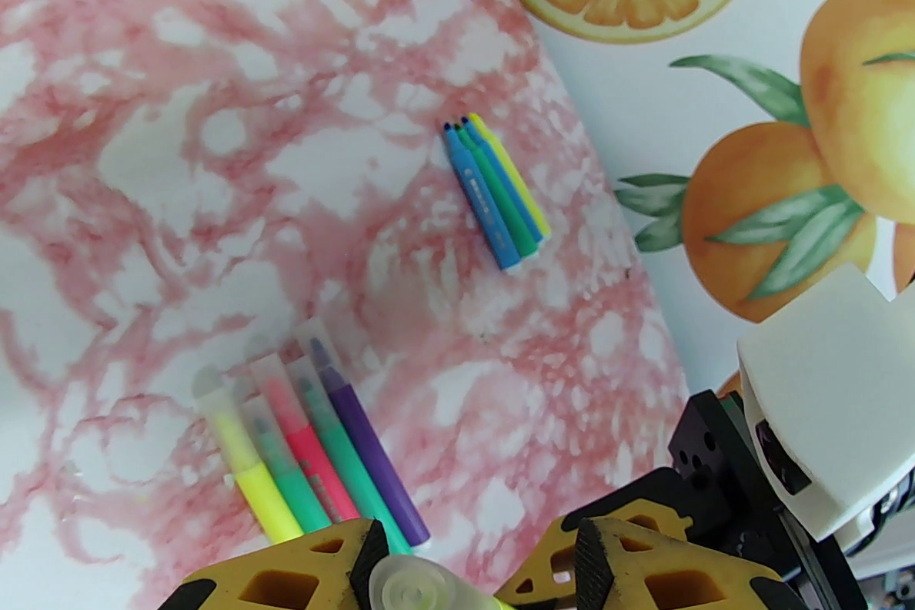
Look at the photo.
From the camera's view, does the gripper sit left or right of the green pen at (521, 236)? left
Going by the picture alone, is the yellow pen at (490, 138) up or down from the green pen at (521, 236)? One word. up
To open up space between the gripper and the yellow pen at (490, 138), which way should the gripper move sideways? left
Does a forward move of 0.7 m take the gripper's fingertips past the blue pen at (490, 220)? yes
